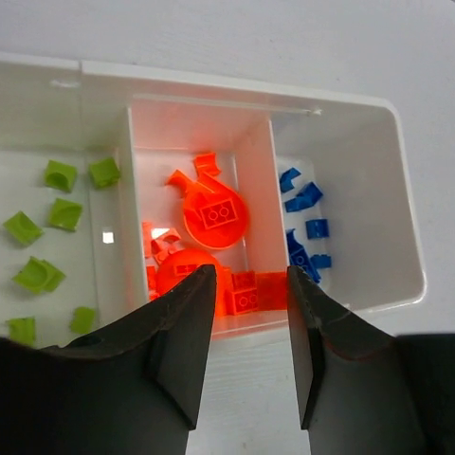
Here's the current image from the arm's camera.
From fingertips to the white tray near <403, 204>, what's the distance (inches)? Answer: ~5.8 inches.
